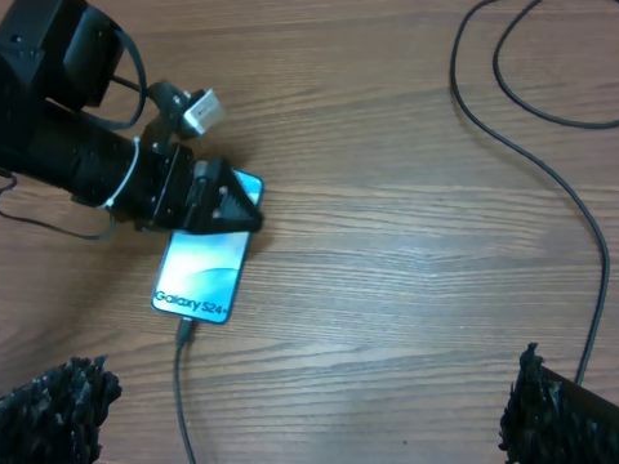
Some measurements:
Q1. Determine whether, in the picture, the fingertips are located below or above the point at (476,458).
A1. The fingertips appear above the point at (476,458) in the picture.

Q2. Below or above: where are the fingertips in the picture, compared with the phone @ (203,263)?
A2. In the picture, the fingertips are below the phone @ (203,263).

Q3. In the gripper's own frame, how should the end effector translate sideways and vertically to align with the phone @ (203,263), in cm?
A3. It's 11.3 centimeters left and 13.7 centimeters down.

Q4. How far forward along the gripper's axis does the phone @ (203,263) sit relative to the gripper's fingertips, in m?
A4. Around 0.301 meters forward.

